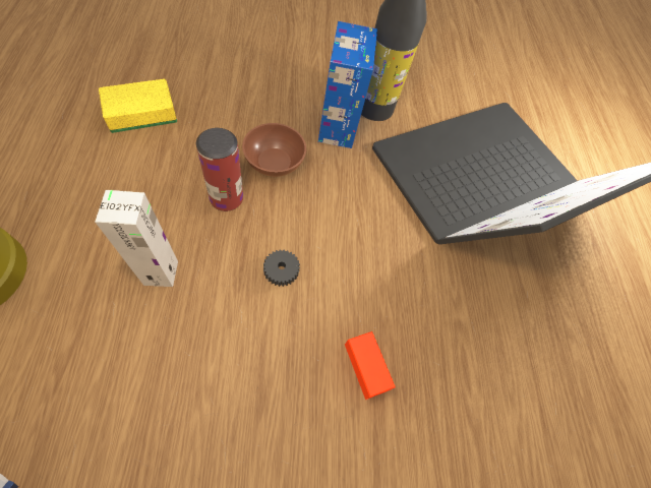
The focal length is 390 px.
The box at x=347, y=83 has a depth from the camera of 58.8 cm.
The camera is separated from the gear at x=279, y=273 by 55.9 cm.
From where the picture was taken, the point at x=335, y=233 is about 62.1 cm away.
